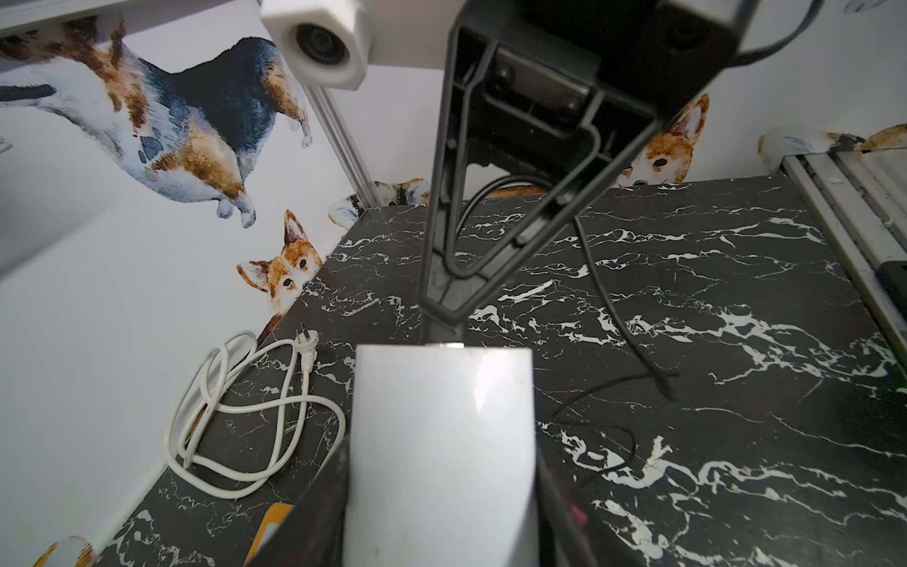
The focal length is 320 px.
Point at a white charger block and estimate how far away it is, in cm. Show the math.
Location: (442, 433)
Endpoints: (350, 455), (535, 455)
Apparent size = 535 − 350 = 185 px
Actual size ≈ 4.3 cm
Distance = focal length × actual size ÷ apparent size = 320 × 4.3 ÷ 185 = 7.4 cm
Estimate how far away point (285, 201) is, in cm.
58.6
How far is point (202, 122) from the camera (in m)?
0.465
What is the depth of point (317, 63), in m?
0.116
